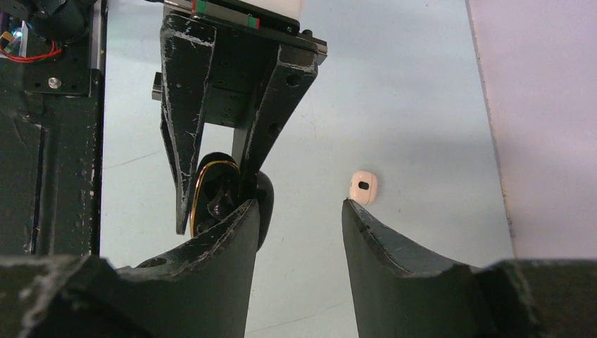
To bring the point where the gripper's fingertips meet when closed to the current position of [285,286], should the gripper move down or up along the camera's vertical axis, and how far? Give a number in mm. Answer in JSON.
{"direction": "down", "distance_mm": 155}

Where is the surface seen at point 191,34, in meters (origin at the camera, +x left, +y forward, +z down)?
(0.045, 0.124, -0.056)

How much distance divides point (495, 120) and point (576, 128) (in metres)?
0.15

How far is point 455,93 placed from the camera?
0.62 metres

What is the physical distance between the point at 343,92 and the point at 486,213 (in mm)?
366

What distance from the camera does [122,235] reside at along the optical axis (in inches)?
15.59

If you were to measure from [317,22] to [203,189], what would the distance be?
0.49 m

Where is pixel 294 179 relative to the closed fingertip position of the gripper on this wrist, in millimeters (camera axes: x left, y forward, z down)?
(10, 332, -2)

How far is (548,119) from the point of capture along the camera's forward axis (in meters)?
0.54

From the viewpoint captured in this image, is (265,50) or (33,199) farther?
(33,199)

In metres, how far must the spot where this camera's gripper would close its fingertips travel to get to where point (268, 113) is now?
0.05

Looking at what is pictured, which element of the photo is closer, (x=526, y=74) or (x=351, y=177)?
(x=351, y=177)

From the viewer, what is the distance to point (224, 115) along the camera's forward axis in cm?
20.7

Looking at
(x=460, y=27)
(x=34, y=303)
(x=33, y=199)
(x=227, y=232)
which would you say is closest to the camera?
(x=34, y=303)

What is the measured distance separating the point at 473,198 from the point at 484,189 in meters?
0.03

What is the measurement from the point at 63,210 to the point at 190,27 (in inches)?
14.80

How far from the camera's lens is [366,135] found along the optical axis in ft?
1.76

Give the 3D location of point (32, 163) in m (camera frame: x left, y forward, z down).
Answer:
(0.338, 0.376, -0.009)

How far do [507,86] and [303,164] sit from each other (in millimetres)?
463

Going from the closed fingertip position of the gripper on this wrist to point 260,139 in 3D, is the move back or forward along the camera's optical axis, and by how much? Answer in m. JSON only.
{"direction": "forward", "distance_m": 0.021}

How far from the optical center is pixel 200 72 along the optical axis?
5.41 inches

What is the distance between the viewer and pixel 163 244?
408 millimetres

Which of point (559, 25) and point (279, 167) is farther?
point (559, 25)

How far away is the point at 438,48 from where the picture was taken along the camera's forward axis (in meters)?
0.63

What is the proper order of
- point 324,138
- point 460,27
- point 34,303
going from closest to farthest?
point 34,303 → point 324,138 → point 460,27

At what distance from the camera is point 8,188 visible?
365 millimetres

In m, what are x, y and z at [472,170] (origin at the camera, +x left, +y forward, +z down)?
(-0.339, 0.596, 0.001)
